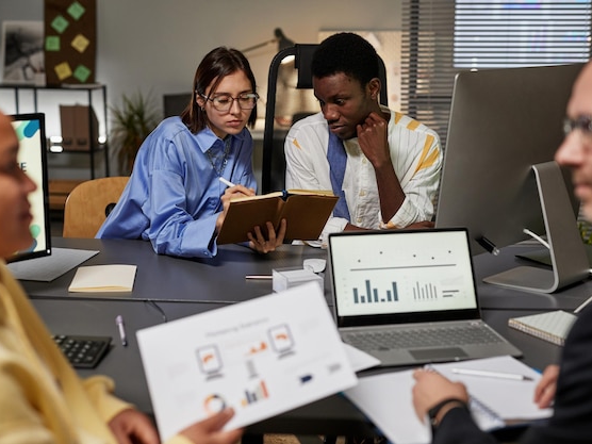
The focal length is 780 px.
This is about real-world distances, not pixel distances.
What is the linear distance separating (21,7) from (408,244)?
14.5ft

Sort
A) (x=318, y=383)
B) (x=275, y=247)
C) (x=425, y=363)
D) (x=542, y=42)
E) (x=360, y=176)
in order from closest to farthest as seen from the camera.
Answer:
(x=318, y=383)
(x=425, y=363)
(x=275, y=247)
(x=360, y=176)
(x=542, y=42)

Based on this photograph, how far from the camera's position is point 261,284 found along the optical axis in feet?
6.33

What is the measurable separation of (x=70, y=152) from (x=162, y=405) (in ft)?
14.2

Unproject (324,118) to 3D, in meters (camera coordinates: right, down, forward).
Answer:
(0.10, -0.35, 2.66)

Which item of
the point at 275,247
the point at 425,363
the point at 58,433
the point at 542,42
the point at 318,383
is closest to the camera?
the point at 58,433

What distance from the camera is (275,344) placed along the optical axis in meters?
1.17

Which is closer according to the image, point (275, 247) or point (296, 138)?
point (275, 247)

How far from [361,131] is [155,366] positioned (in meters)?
1.58

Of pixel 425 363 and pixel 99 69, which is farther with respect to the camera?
pixel 99 69

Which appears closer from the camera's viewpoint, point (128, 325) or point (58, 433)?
point (58, 433)

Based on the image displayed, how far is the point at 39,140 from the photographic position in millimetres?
1878

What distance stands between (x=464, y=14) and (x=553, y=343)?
10.8ft

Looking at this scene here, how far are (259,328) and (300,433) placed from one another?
219 millimetres

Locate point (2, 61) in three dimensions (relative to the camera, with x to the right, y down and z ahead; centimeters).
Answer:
(-200, -109, 525)

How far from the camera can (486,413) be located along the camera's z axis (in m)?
1.23

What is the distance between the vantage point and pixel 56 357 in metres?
1.21

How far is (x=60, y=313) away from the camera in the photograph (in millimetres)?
1696

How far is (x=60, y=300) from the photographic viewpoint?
5.86 feet

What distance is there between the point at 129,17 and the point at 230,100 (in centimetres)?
319

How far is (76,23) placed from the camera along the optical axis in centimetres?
516

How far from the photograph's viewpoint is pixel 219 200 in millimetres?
2429

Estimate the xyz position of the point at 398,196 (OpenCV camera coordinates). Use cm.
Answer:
(33, -8, 249)
